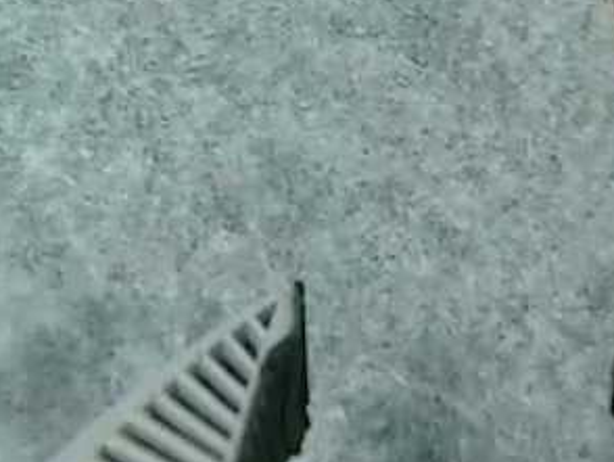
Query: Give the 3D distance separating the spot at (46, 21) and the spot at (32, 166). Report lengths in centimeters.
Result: 3.0 cm
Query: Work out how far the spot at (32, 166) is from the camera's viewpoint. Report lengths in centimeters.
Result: 17.0 cm
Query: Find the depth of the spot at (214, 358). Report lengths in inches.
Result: 4.5 in
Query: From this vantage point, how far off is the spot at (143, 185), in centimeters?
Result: 17.0 cm
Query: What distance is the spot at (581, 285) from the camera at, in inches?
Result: 6.6 in
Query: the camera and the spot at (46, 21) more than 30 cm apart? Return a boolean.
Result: false
